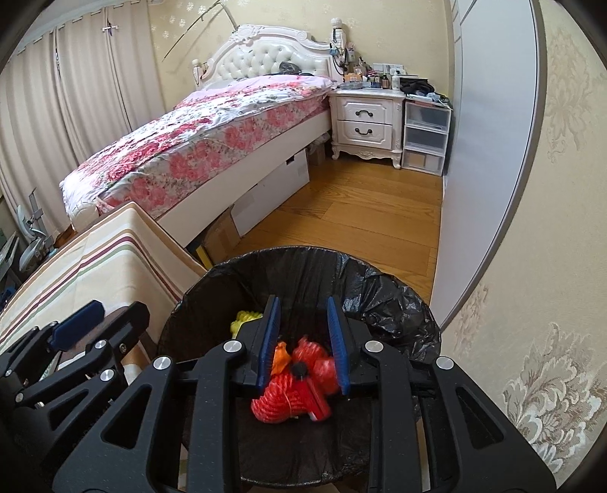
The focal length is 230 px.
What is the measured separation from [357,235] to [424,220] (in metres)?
0.396

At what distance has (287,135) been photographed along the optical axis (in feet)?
3.942

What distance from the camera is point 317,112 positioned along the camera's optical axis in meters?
1.386

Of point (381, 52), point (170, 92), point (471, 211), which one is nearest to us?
point (471, 211)

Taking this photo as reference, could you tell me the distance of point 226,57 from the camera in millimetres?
1815

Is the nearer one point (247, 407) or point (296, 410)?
point (296, 410)

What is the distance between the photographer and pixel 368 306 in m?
0.231

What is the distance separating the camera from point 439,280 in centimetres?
73.7

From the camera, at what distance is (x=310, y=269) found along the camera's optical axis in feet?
0.953

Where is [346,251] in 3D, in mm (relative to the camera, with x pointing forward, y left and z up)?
(1055, -189, -29)

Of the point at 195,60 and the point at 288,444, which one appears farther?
the point at 195,60

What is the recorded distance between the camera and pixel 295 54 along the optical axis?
1.556m

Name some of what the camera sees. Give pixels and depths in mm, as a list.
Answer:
- red can (323,370): 231 mm
- bin (303,251): 295 mm

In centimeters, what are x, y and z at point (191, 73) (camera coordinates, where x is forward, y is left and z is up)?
(216.4, 146.3, 222.9)

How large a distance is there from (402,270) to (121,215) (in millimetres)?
971

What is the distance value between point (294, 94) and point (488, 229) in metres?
1.222

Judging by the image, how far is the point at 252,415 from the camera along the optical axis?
21.0cm

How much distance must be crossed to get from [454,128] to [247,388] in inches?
69.69
